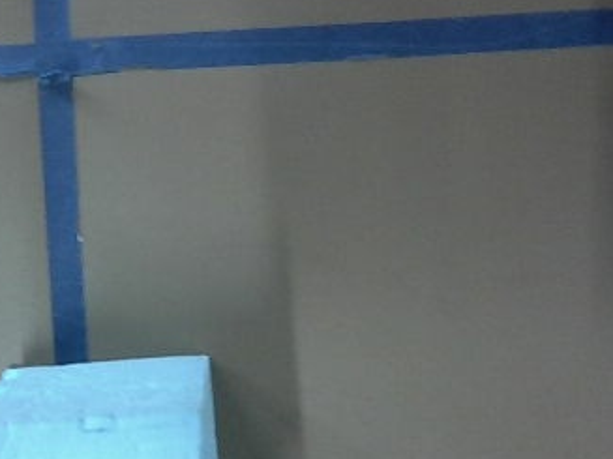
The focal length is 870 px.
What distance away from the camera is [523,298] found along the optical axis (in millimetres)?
258

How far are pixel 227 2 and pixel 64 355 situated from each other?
0.111 meters

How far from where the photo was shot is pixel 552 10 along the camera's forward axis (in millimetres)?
250

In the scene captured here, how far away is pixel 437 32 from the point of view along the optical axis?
0.248 meters

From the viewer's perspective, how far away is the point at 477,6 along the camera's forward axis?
24.8 cm

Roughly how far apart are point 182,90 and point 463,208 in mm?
86

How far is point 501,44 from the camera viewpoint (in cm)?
25.0

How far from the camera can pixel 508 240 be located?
256 millimetres

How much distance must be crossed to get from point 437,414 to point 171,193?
3.99 inches

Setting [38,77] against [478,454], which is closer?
[38,77]

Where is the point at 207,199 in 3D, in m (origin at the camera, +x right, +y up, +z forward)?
(-0.028, 0.009, 0.249)

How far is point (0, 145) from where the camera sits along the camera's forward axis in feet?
0.797

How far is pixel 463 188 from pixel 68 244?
114mm

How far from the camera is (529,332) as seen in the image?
259 millimetres

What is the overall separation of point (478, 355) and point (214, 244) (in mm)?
83

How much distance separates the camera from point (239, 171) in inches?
9.78

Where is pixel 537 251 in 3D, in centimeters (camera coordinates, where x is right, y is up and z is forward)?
(6.5, -0.7, 25.6)

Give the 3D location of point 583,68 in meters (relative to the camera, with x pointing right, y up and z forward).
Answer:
(0.076, 0.044, 0.252)
